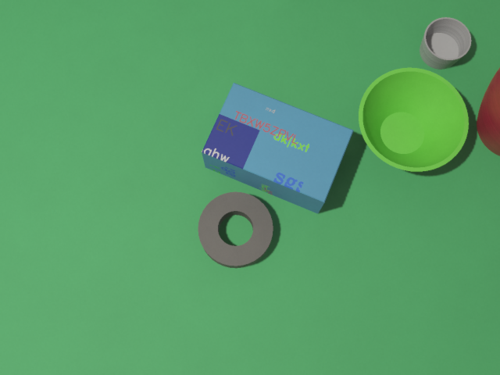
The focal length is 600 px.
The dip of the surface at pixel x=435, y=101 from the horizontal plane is 58°.
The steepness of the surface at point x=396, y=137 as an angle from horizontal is 0°.
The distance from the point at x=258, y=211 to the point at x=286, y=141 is 3 inches.
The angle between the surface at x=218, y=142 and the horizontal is 0°.
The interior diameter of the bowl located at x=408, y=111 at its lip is 4 inches.
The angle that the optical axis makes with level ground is 76°.
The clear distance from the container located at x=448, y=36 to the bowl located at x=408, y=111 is 1 inch.
